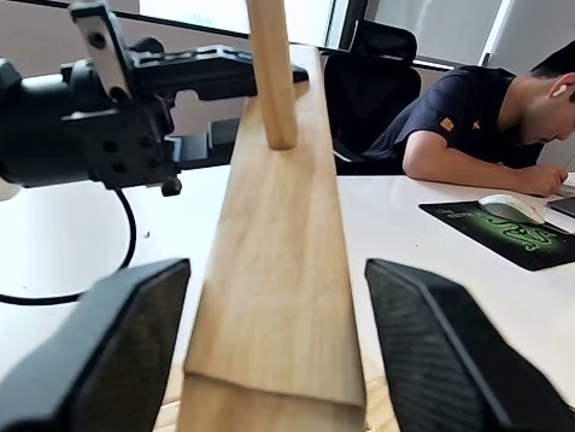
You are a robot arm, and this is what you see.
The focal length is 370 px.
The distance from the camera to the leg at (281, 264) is 10.1cm.
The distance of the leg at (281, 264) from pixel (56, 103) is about 12.6cm.
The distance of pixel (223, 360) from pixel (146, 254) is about 36.8cm.
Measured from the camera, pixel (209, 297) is 9.5cm away.
